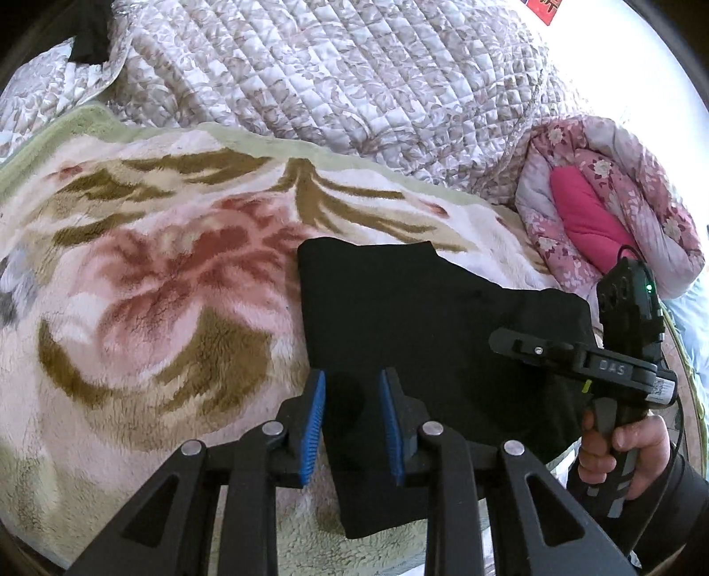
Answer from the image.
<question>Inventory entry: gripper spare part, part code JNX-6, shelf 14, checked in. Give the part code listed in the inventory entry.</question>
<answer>JNX-6</answer>
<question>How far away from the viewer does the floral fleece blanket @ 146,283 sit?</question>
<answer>0.156 m</answer>
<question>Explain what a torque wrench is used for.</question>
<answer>It tightens a bolt or nut to a specific torque.</answer>
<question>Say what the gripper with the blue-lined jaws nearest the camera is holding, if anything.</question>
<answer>Nothing</answer>
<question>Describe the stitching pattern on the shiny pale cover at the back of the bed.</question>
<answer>Diamond quilting</answer>
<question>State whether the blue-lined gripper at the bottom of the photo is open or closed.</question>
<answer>Open</answer>
